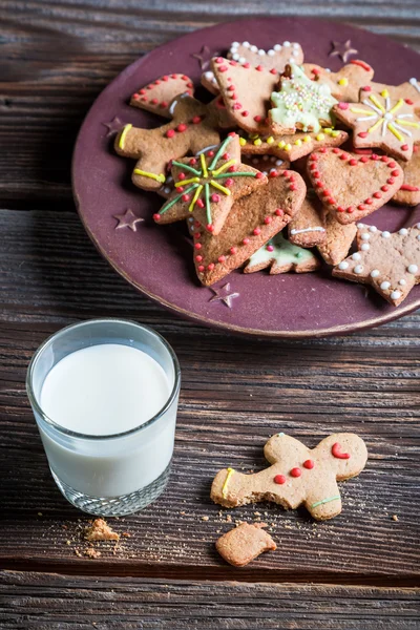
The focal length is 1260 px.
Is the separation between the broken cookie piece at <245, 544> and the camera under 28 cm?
no
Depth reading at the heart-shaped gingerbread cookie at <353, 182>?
76.6 cm
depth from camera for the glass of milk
64.8 cm
